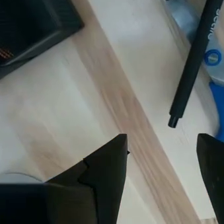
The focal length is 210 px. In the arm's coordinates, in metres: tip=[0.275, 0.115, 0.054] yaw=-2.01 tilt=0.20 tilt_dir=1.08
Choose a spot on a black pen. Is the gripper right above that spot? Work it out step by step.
Black pen: pixel (196, 59)
Spot straight below the gripper: (171, 114)
Gap right in the picture: about 0.014 m
Gap up in the picture: about 0.038 m
Picture right, in the arm's axes = (cos(yaw), sin(yaw)) = (cos(-2.01), sin(-2.01)) = (-0.425, -0.905)
Picture up, in the arm's axes = (-sin(yaw), cos(yaw)) = (0.905, -0.425)
Move = gap right * picture right + gap up * picture up = 0.014 * (-0.425, -0.905) + 0.038 * (0.905, -0.425) = (0.028, -0.029) m
New position = tip + move = (0.275, 0.115) + (0.028, -0.029) = (0.303, 0.086) m
Distance to move = sqrt(0.028^2 + (-0.029)^2) = 0.040 m
Lined up (within 0.02 m)? 0.040 >= 0.02, so no
